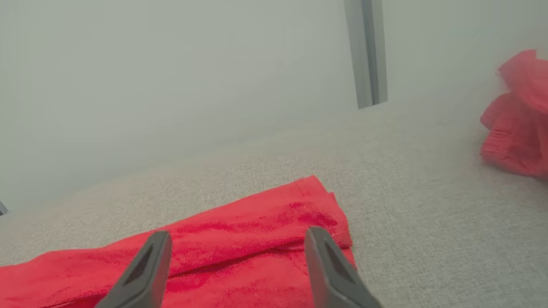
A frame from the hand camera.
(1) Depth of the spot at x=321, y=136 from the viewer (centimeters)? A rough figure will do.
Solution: 40 cm, roughly.
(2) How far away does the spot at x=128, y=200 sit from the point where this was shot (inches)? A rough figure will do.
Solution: Depth: 16 in.
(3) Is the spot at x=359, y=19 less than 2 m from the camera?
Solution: Yes.
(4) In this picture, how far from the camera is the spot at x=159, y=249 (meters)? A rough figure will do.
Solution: The camera is 0.09 m from the spot at x=159, y=249.
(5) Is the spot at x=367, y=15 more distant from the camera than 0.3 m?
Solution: Yes.
